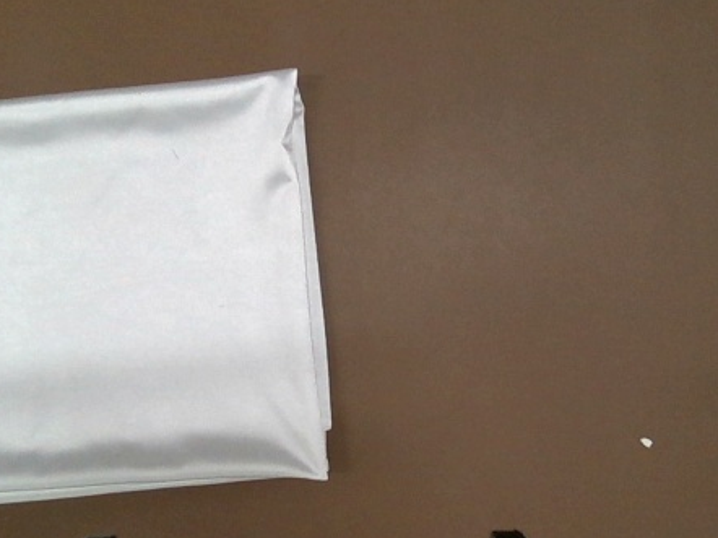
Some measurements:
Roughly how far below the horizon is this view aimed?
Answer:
89°
